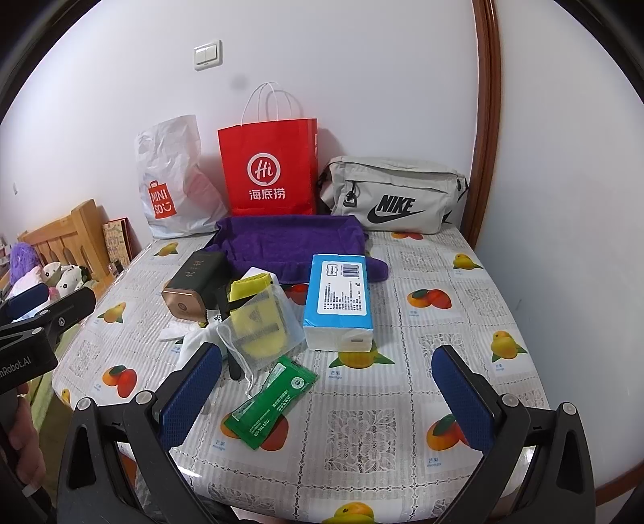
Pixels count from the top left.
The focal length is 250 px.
(1) Taking image rows numbered from the top, is the row of the tissue pack minus the row of the green packet located at <269, 403> positive or negative?
Solution: negative
(2) If the image is revealed gradually from the bottom up, which of the pouch or the green packet located at <269, 403> appears last?
Solution: the pouch
